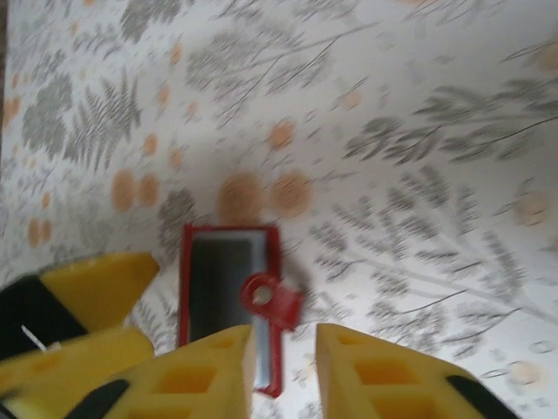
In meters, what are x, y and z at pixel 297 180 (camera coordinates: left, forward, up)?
(-0.011, 0.205, 0.018)

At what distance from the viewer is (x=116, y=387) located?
0.06 metres

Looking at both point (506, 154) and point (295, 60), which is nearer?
point (506, 154)

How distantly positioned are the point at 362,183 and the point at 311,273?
0.194 ft

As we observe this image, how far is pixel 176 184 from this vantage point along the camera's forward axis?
272 millimetres

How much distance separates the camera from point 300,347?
0.654 feet

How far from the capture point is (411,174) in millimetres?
166

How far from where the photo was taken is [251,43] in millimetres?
231

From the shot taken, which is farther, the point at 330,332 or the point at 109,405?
the point at 330,332

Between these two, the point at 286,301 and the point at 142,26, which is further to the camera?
the point at 142,26

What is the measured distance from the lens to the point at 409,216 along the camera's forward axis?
0.546ft

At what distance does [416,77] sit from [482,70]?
0.03 m

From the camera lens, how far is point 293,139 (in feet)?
0.68

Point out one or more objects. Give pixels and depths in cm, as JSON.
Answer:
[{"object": "card holder", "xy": [228, 301], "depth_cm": 20.1}]

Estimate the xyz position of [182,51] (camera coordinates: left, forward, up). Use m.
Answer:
(0.078, 0.275, 0.128)

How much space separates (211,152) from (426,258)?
0.532 feet

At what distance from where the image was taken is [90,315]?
0.662ft

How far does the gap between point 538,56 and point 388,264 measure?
10.9cm
